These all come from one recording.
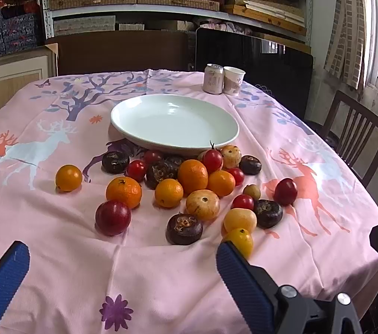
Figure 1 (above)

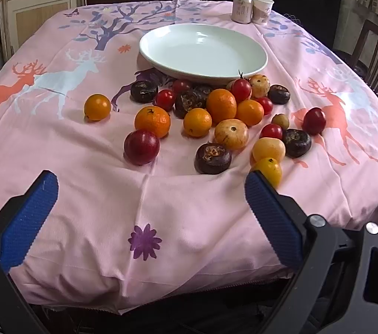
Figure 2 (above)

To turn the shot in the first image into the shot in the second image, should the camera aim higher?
no
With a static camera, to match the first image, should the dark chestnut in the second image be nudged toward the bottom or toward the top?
toward the bottom
